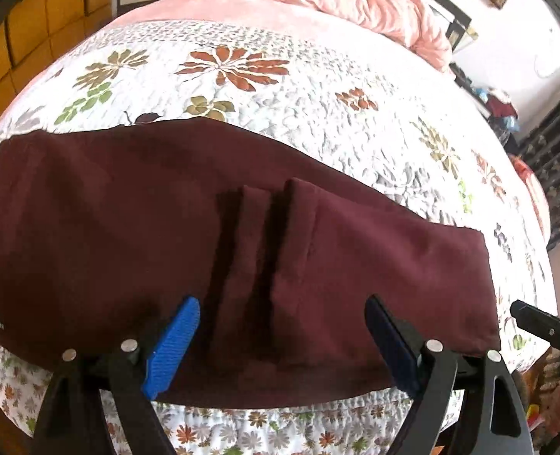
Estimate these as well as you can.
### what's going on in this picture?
a dark maroon piece of clothing lies partly folded on a white floral fabric, with black and blue gripper parts along the bottom of the view.

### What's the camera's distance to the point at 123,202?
14.4 cm.

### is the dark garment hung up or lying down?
lying down, partly folded over

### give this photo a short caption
maroon garment on floral fabric

